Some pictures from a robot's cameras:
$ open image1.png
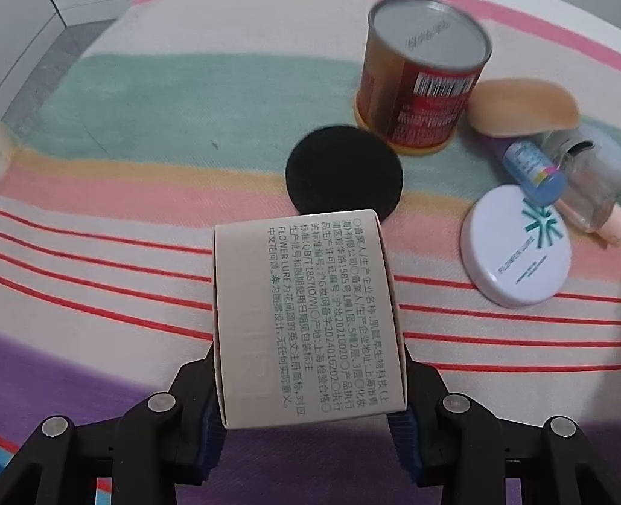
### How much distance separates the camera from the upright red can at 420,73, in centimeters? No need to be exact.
13 cm

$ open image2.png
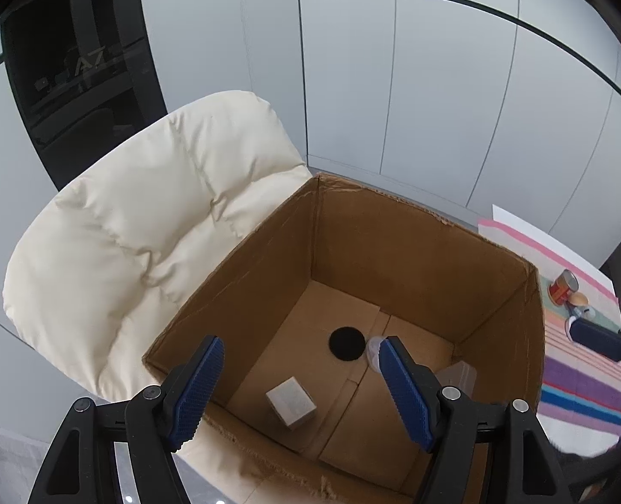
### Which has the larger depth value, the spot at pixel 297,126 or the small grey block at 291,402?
the spot at pixel 297,126

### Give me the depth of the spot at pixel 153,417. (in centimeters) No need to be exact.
6 cm

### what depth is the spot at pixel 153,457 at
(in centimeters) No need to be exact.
4 cm

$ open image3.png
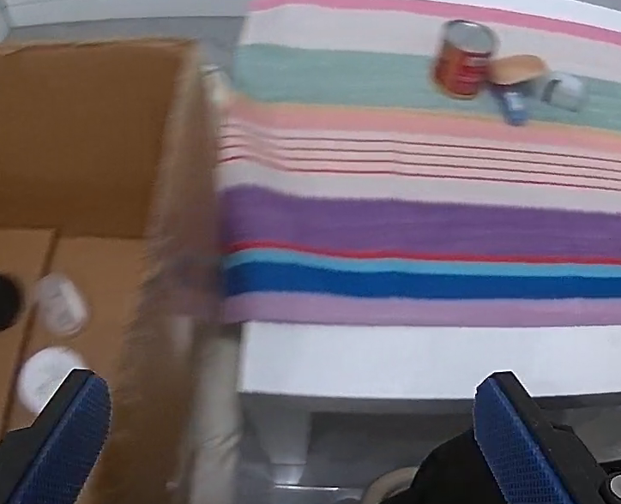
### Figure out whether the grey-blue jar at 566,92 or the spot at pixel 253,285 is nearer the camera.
the spot at pixel 253,285

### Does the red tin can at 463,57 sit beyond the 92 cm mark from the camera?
no

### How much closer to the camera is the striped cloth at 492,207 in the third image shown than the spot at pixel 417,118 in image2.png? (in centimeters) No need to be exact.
53 cm

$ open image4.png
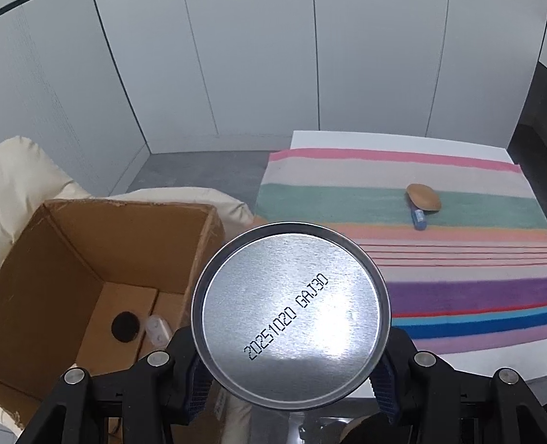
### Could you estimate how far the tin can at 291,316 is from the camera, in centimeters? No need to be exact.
8 cm

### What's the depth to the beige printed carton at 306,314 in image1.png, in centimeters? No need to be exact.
8 cm

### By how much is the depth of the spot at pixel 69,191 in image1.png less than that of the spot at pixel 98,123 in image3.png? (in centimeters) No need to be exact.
16 cm

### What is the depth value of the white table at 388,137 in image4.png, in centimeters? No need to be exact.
62 cm

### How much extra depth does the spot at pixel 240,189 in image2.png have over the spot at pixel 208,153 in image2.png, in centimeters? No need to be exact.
6 cm

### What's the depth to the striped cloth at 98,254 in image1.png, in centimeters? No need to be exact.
16 cm

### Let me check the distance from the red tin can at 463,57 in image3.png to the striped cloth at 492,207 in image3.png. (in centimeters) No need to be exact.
15 cm

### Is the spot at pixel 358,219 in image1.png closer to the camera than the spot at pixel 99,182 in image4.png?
yes

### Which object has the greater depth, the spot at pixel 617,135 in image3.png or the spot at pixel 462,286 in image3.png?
the spot at pixel 617,135 in image3.png

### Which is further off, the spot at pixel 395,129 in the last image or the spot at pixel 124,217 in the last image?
the spot at pixel 395,129 in the last image

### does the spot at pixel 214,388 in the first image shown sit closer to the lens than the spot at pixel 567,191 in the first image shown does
yes

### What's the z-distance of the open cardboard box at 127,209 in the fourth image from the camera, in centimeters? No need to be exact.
33 cm

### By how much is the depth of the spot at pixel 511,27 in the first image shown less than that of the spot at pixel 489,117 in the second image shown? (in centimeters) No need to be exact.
55 cm

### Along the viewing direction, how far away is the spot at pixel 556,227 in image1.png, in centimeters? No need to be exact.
15 cm

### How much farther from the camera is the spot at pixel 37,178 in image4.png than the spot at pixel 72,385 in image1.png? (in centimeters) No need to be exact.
29 cm

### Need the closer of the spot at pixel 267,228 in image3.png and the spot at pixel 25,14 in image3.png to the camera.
the spot at pixel 267,228 in image3.png

